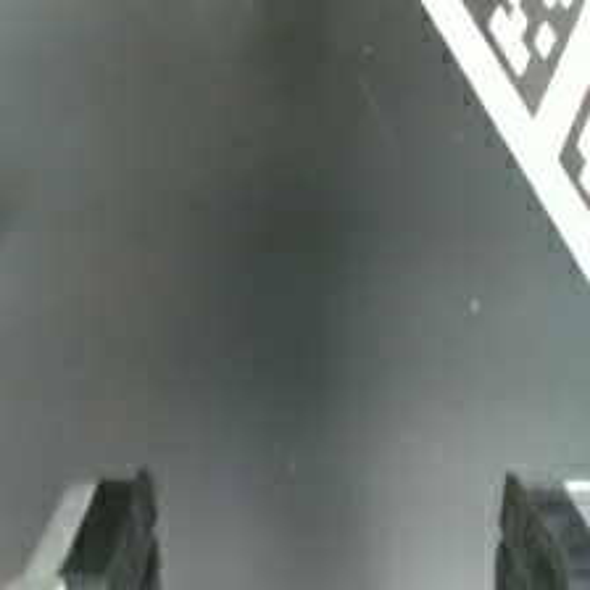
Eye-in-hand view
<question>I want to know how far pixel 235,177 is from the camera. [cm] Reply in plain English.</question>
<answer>The range from the camera to pixel 235,177 is 16.1 cm.</answer>
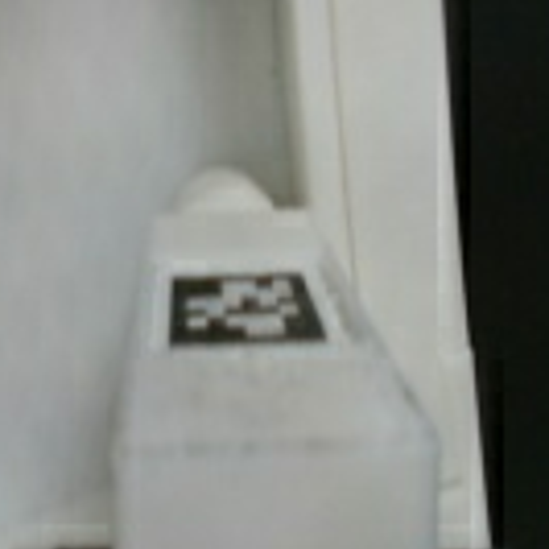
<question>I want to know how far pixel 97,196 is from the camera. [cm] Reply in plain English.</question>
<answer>The range from the camera to pixel 97,196 is 14.4 cm.</answer>
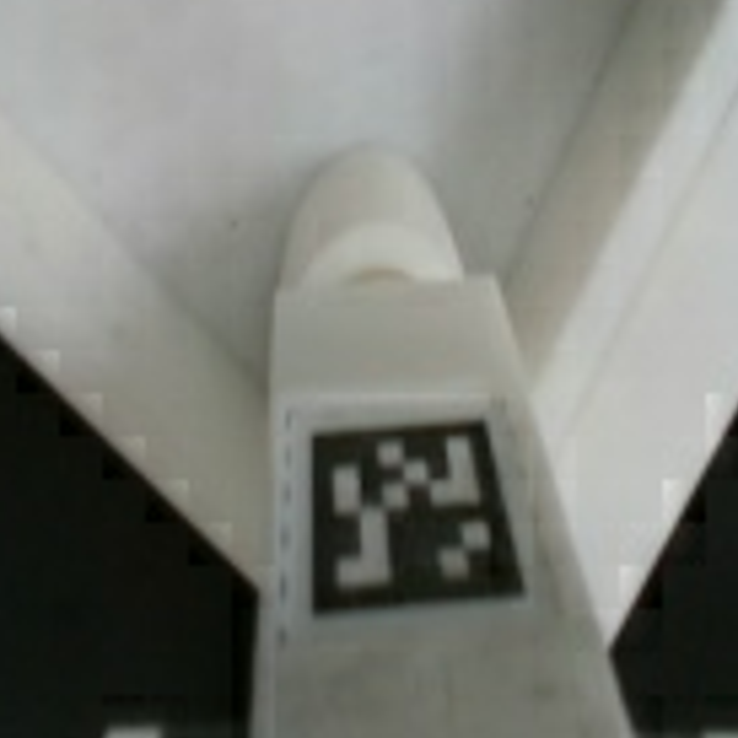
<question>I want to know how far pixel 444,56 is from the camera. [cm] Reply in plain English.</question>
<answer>The range from the camera to pixel 444,56 is 14.3 cm.</answer>
